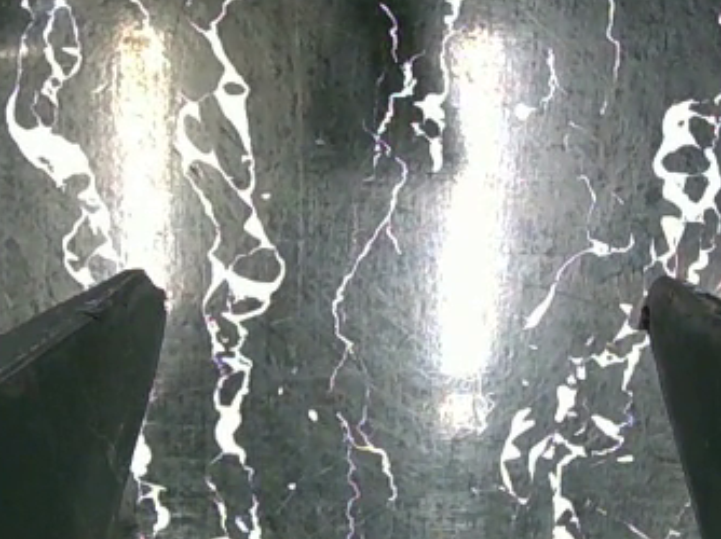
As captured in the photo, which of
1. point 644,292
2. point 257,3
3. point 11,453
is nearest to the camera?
point 11,453

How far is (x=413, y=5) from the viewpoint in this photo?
10.61 inches

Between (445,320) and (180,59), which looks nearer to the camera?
(180,59)

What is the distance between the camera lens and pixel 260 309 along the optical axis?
0.302 metres

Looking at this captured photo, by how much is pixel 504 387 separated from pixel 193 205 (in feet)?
0.426

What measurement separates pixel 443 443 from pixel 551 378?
0.154 ft

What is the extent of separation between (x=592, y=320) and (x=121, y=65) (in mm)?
186

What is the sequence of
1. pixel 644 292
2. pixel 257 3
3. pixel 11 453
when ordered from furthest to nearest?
1. pixel 644 292
2. pixel 257 3
3. pixel 11 453

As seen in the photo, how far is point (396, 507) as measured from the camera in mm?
328

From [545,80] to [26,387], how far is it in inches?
8.56

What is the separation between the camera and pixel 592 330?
30.7cm

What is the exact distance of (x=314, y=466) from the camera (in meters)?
0.322

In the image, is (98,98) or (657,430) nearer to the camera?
(98,98)

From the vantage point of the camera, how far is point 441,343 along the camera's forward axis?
1.009 ft

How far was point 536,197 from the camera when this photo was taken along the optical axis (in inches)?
11.45

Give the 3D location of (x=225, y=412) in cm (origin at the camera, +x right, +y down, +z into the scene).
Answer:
(-4.8, 5.1, 31.4)

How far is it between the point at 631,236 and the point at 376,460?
125 mm

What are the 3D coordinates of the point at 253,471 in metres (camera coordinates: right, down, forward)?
(-0.039, 0.074, 0.322)

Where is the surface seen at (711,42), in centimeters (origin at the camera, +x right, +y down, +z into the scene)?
(12.0, -7.8, 27.5)

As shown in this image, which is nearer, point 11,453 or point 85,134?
point 11,453

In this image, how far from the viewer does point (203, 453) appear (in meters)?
0.319

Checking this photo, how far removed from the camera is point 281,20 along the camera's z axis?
0.270 m

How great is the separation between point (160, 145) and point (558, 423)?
176 millimetres
